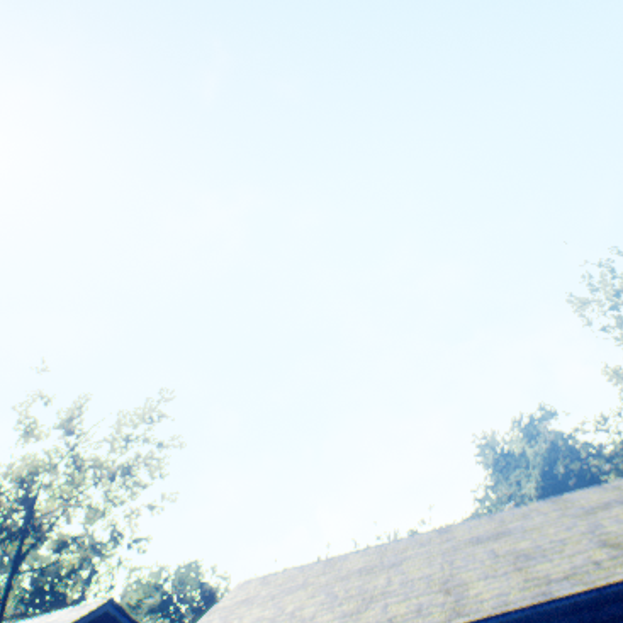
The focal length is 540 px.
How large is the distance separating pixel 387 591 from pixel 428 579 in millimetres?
809

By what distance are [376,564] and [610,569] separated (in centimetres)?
599

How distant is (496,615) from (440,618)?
35.6 inches

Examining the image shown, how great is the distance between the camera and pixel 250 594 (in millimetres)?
14248

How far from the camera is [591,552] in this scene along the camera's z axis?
31.4ft

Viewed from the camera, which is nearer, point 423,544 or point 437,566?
point 437,566

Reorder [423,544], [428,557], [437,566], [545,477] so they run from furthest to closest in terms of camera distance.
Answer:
[545,477]
[423,544]
[428,557]
[437,566]

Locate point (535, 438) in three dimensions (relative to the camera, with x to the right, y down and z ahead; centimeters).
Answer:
(2986, 1627, 7035)

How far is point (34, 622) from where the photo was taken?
14.1 m

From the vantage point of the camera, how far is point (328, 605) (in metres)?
11.5

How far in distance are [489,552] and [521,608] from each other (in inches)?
126

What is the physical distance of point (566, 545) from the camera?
1037 cm

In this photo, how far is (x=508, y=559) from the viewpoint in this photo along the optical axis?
1068 cm

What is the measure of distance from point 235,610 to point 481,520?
625 centimetres

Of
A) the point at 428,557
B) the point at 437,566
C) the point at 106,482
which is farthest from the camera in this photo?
the point at 106,482

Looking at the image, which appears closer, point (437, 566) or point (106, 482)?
point (437, 566)

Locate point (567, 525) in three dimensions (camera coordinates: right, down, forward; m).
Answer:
(5.56, 4.48, 11.62)

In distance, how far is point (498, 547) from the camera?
1165 cm

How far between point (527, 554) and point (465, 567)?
1.21 metres

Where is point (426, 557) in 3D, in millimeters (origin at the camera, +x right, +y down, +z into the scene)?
(2704, 5326, 12608)

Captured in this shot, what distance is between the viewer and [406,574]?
11820 millimetres

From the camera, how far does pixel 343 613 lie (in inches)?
420

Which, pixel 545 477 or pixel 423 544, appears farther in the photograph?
pixel 545 477
